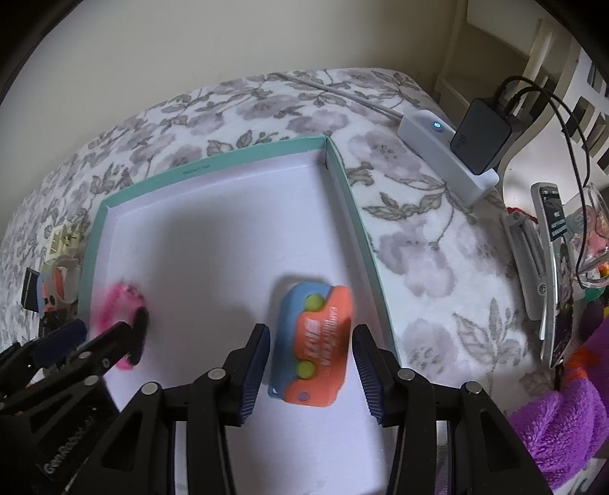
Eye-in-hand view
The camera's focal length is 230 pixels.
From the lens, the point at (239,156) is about 6.7 in away.
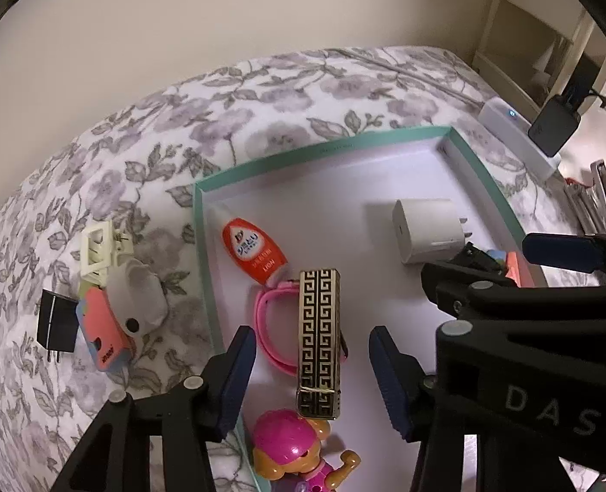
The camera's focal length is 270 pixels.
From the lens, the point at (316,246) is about 7.3 in away.
